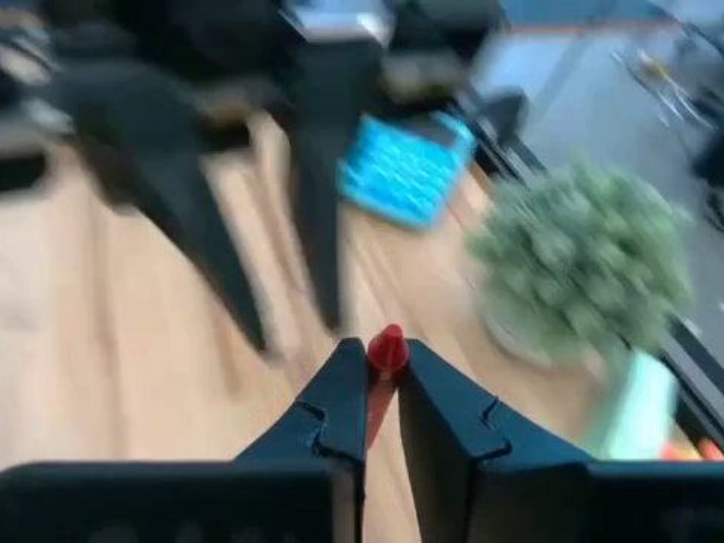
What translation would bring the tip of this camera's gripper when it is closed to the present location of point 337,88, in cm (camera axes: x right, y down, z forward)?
(-1.4, -7.4, 3.7)

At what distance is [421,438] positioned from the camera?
8.5cm

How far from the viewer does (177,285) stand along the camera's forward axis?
394mm

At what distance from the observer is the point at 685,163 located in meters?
2.065

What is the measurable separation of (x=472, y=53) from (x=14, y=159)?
0.520 ft

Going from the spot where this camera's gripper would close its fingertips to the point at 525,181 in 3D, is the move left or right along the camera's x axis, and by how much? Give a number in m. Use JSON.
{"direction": "right", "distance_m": 0.110}

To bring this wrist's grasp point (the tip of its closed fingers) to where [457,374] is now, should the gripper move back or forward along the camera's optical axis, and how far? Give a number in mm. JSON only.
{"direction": "back", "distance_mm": 22}

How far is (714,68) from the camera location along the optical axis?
2.479 metres

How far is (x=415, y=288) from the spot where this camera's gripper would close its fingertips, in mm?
321

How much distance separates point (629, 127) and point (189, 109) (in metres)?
2.468

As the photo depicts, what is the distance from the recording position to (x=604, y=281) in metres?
0.304

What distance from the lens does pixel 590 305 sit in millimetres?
309

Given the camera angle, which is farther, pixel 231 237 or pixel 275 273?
pixel 275 273

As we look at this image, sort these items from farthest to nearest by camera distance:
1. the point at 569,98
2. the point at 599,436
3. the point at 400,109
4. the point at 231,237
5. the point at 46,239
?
the point at 569,98 → the point at 46,239 → the point at 599,436 → the point at 400,109 → the point at 231,237

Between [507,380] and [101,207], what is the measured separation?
14.92 inches

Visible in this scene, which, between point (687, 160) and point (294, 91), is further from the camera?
point (687, 160)

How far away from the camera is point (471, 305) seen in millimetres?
425

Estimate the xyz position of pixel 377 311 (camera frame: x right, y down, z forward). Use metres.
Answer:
(0.012, 0.033, 0.407)

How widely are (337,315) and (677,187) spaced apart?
7.293 ft

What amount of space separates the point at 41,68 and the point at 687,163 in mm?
2434

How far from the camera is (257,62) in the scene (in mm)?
153

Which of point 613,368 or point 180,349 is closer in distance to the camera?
point 180,349

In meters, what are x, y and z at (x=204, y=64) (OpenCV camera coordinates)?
(-0.048, -0.063, 0.147)

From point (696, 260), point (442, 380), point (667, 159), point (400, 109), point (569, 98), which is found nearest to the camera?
point (442, 380)

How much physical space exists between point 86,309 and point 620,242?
0.380m

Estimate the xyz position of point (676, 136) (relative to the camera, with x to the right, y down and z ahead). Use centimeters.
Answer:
(136.9, -58.8, 219.0)

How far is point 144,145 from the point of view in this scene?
0.409 feet
